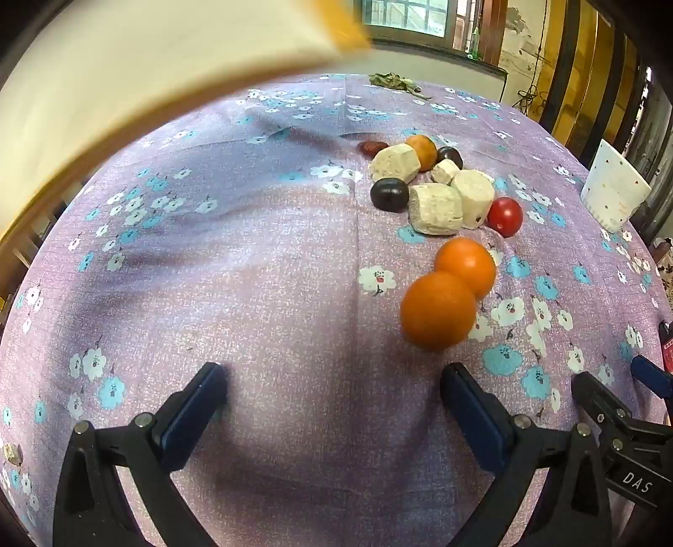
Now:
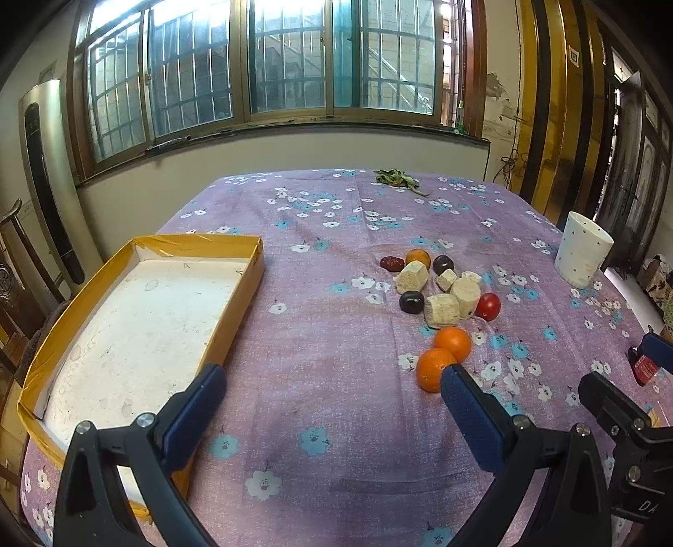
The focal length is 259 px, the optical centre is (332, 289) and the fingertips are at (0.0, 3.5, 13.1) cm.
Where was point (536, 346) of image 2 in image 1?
[566, 286]
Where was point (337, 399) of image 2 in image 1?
[251, 332]
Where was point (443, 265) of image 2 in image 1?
[442, 155]
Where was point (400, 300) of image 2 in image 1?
[373, 190]
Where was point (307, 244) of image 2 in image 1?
[266, 135]
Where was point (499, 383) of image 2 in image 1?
[519, 334]
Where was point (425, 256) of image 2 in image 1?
[416, 141]
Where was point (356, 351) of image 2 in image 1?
[294, 258]
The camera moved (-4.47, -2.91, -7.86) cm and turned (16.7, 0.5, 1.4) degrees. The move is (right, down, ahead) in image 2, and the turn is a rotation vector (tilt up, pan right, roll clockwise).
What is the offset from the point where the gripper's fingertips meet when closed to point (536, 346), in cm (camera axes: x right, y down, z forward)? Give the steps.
In image 1: (566, 286)
Lens distortion: significant, but it mostly cancels in the depth
Without the rotation = (566, 286) rotated by (-16.7, -0.5, -1.4) degrees = (571, 357)
Shift in x = 571 − 536 = 35 px
Pixels from centre = 571 − 332 = 239 px
Depth = (focal length × move right − pixels from centre × move ahead) ÷ shift = (259 × (-4.47) − 239 × (-7.86)) ÷ 35 = (-1157.73 − (-1878.54)) ÷ 35 = 720.81 ÷ 35 = 20.6 cm
Right of the camera ≈ 21.6 cm
Down from the camera ≈ 6.0 cm
Offset = (right, down, depth) − fingertips = (21.6, 6.0, 20.6) − (0.0, 3.5, 13.1) = (21.6, 2.5, 7.5) cm
Would the fingertips close on that exact spot? no
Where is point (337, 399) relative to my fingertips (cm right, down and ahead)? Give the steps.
In image 1: (251, 332)
Lens distortion: small
Without the rotation = (251, 332) rotated by (-16.7, -0.5, -1.4) degrees = (242, 419)
Shift in x = 242 − 337 = -95 px
Pixels from centre = 242 − 332 = -90 px
Depth = (focal length × move right − pixels from centre × move ahead) ÷ shift = (259 × (-4.47) − (-90) × (-7.86)) ÷ (-95) = (-1157.73 − 707.4) ÷ (-95) = -1865.13 ÷ (-95) = 19.6 cm
Right of the camera ≈ 0.4 cm
Down from the camera ≈ 8.9 cm
Offset = (right, down, depth) − fingertips = (0.4, 8.9, 19.6) − (0.0, 3.5, 13.1) = (0.4, 5.4, 6.5) cm
Would the fingertips close on that exact spot? no
